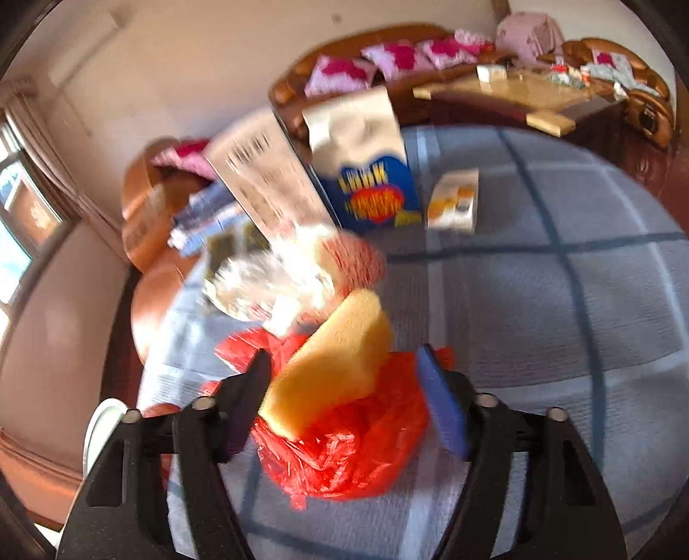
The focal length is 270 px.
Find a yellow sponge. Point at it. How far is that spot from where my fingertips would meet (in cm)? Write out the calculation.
Where the fingertips would meet: pixel (343, 356), depth ≈ 12.9 cm
Yellow sponge: pixel (331, 370), depth ≈ 11.1 cm
Forward = object depth − fingertip depth = 11.1 − 12.9 = -1.8 cm
Right of the fingertips ≈ -0.5 cm
Down from the fingertips ≈ 0.1 cm
Straight-line distance = √(forward² + right² + down²) = √((-1.8)² + (-0.5)² + 0.1²) = 1.9 cm
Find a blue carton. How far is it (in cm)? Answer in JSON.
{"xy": [370, 189], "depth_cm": 20.0}
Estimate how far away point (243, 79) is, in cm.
172.9
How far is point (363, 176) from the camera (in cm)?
19.2
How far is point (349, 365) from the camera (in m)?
0.11
